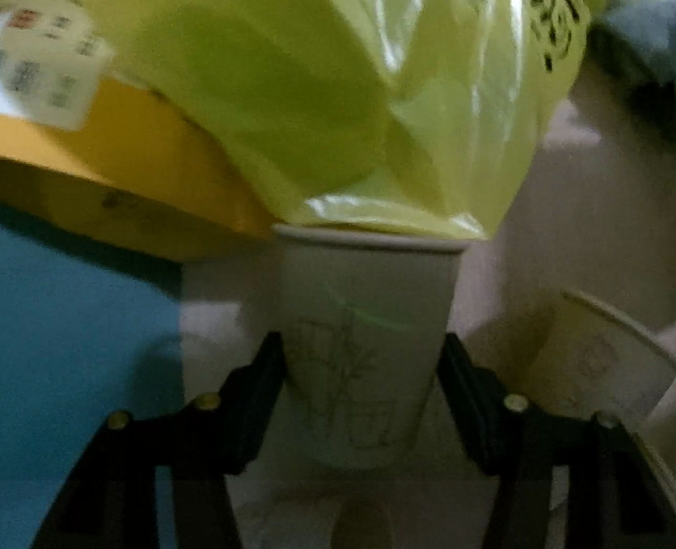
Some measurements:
**Question:** I'd like the distance from the camera to the paper cup at [367, 341]. Reply in plain English.
**Answer:** The paper cup at [367, 341] has a depth from the camera of 3.6 in.

